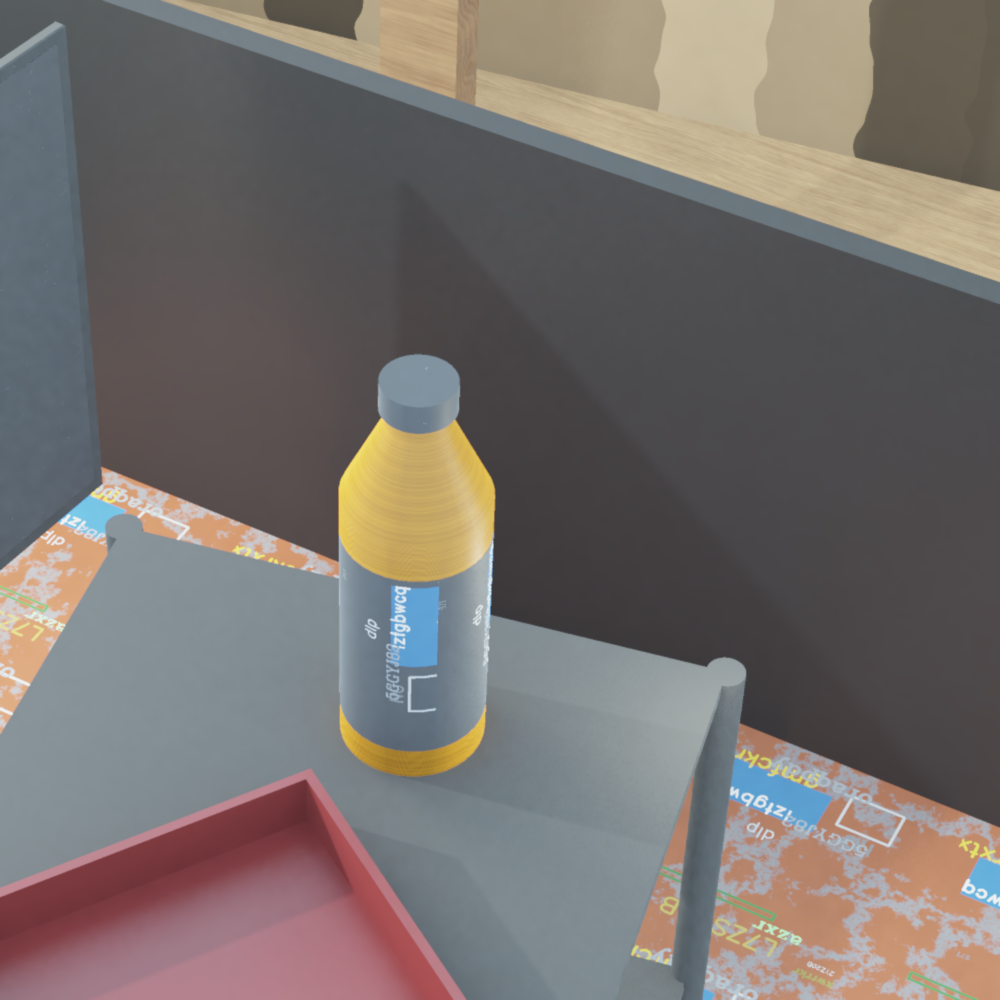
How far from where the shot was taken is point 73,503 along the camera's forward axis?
197.4cm

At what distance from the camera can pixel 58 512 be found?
1.962 metres

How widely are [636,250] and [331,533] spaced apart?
1.370ft

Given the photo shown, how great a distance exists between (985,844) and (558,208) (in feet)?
1.737

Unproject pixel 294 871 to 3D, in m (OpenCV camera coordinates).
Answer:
(-0.080, 0.145, 1.115)

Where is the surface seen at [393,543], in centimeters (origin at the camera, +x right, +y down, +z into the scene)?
(-4.0, 1.6, 107.0)

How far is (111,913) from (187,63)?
91.4 cm

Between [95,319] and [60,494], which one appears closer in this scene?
[60,494]

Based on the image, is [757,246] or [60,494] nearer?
[757,246]

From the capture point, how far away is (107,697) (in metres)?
1.183

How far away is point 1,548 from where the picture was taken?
1.918 meters

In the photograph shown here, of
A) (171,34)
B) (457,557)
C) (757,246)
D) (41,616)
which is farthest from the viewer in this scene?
(41,616)

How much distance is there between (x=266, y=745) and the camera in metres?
1.167

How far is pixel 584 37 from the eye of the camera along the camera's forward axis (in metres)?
4.018

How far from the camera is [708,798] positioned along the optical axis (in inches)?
49.16

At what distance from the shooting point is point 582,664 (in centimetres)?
120.7

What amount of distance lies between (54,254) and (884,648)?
0.604m

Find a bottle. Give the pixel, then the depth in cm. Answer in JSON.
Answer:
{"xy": [415, 579], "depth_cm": 108.1}
